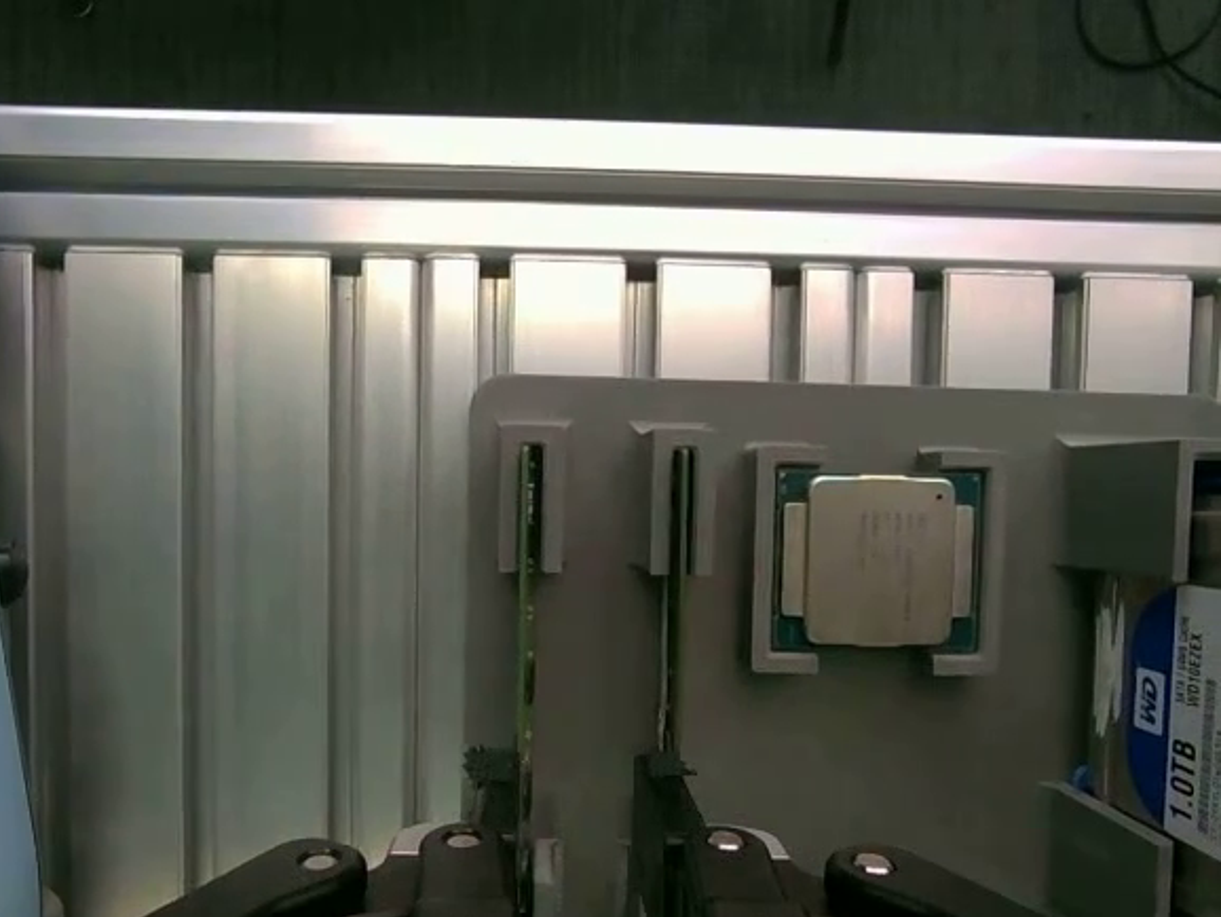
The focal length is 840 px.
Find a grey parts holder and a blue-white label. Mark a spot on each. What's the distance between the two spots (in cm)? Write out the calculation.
Grey parts holder: pixel (867, 749), depth ≈ 22.4 cm
Blue-white label: pixel (1171, 687), depth ≈ 19.4 cm
Gap in the image plane ≈ 6.4 cm
Depth gap = 22.4 - 19.4 = 3.0 cm
Distance = √(gap in the image plane² + depth gap²) = √(6.4² + 3.0²) = 7.1 cm
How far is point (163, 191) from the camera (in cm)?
22.5
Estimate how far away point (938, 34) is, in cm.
109.3
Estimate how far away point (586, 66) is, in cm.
107.2
